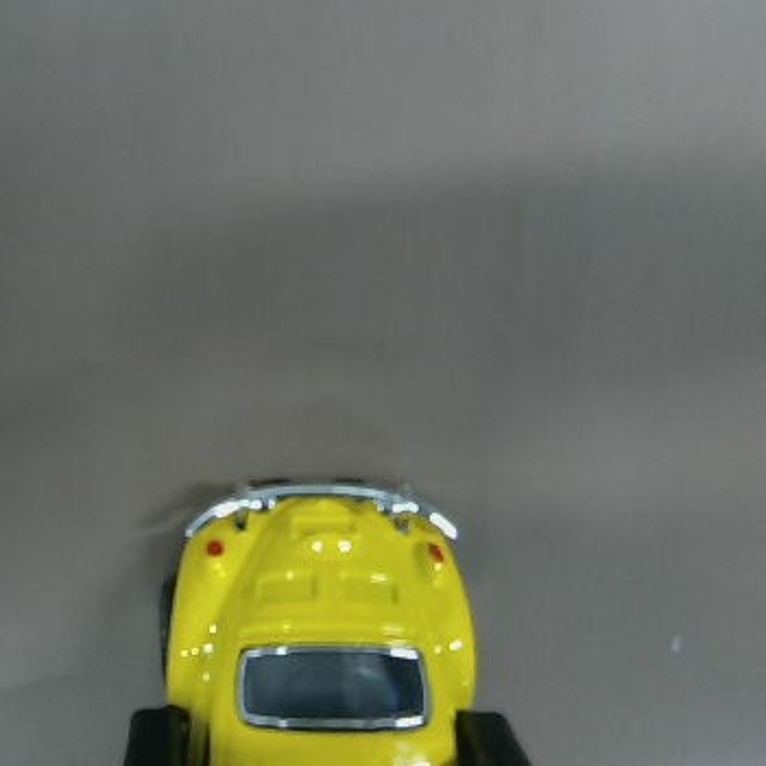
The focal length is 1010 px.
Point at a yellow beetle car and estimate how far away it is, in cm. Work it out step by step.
Location: (317, 723)
Edge pixels: (175, 704), (468, 704)
Size in the image = 468 - 175 = 293 px
Real size ~ 4.1 cm
Distance from the camera = focal length * real size / size in the image = 1010 * 4.1 / 293 = 14.1 cm
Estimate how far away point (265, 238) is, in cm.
15.1
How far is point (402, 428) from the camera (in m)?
0.161
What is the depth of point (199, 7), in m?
0.141
